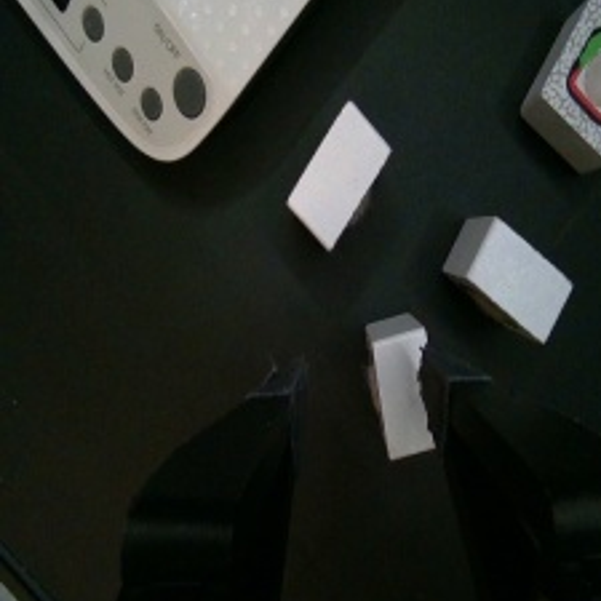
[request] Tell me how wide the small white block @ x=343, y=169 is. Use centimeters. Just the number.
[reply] 2.4
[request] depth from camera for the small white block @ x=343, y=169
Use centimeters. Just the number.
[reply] 17.1
